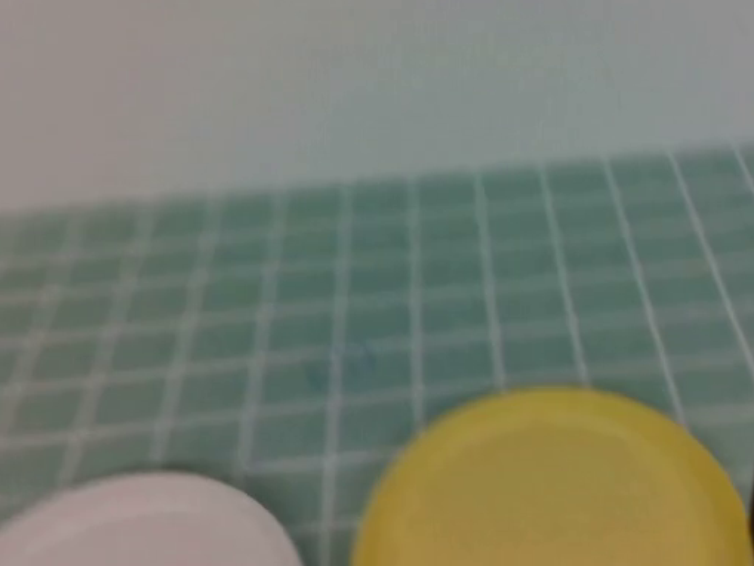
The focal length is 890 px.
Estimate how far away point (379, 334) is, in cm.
56.2
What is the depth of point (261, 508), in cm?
46.9
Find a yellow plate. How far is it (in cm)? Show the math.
Pixel: (539, 476)
Opposite edges: (382, 477), (726, 477)
Span in the image = 726 - 382 = 344 px
Actual span ≈ 18.0 cm
Distance from the camera = focal length * actual span / span in the image = 890 * 18.0 / 344 = 46.6 cm
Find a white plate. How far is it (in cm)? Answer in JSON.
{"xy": [157, 517], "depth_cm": 47.3}
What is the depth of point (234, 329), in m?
0.573
